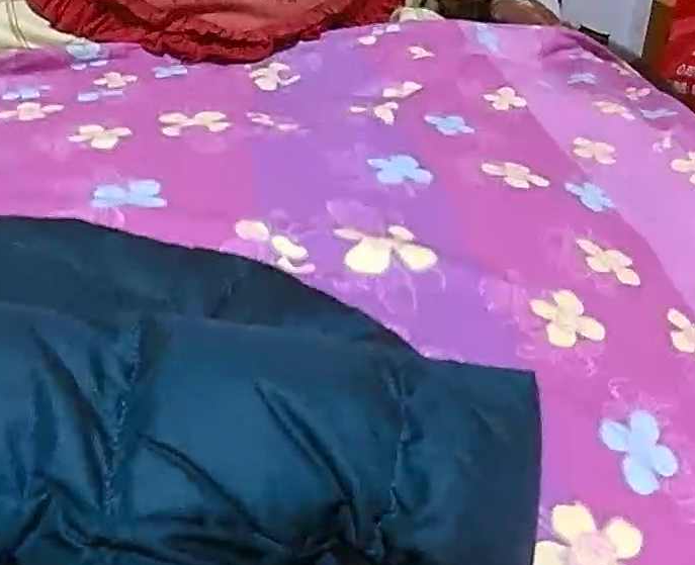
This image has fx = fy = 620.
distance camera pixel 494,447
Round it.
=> Pixel 494,447 has a depth from the camera of 0.14 m.
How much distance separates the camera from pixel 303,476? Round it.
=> Seen from the camera, pixel 303,476 lies at a depth of 0.12 m.
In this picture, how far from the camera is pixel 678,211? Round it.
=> Pixel 678,211 has a depth from the camera of 0.39 m.
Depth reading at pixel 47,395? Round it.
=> Measured from the camera, pixel 47,395 is 0.11 m away.
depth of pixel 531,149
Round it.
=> The range from the camera to pixel 531,149 is 0.43 m.
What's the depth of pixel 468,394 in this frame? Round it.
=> Relative to the camera, pixel 468,394 sits at a depth of 0.14 m.
